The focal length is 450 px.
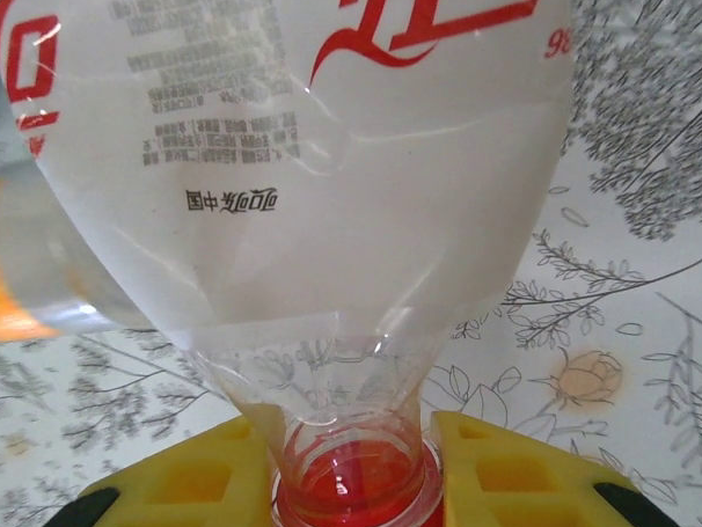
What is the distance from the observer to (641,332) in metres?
0.14

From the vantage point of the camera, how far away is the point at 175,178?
62 millimetres

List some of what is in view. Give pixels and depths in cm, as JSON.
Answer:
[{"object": "red cap", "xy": [349, 496], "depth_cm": 7.5}]

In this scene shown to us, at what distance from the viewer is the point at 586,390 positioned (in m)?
0.14

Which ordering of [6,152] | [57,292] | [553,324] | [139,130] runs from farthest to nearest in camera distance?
[6,152]
[553,324]
[57,292]
[139,130]

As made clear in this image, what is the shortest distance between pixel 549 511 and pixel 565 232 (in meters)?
0.10

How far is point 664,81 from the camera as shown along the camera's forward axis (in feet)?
0.42

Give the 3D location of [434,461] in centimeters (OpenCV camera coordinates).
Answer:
(1.6, 3.9, 8.8)

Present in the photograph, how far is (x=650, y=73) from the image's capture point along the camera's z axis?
128 millimetres

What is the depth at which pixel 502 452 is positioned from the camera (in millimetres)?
72

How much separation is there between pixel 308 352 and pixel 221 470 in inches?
0.90

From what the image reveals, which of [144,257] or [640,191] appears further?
[640,191]

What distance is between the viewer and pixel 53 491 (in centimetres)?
20.2

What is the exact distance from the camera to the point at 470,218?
0.219 ft

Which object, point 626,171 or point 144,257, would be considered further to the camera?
point 626,171

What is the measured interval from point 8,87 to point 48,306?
0.263ft

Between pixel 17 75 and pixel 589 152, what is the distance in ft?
0.46

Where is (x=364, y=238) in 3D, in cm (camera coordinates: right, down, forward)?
(0.2, -0.4, 6.4)
